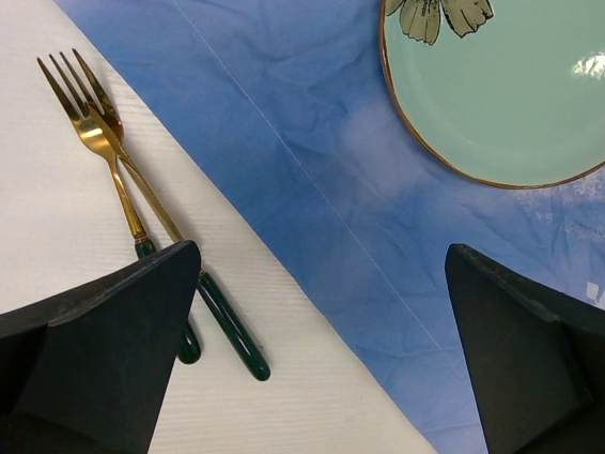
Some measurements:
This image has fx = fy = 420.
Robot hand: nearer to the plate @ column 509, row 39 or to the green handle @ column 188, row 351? the green handle
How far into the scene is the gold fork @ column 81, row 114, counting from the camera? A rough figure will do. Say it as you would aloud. two hundred thirty millimetres
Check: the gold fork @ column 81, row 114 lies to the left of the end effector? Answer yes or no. yes
